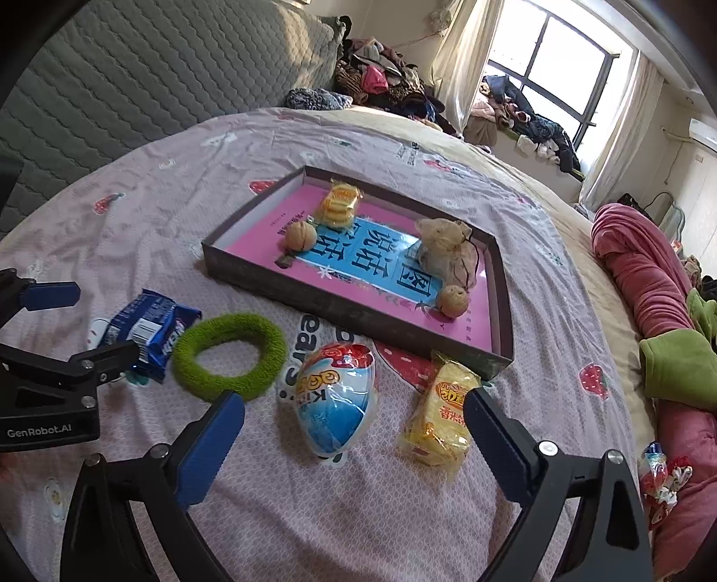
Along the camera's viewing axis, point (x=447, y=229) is 0.29 meters out.
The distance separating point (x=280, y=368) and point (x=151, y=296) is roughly 0.13 meters.
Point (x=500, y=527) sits 0.13 meters from the camera.
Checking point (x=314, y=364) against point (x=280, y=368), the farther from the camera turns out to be point (x=280, y=368).
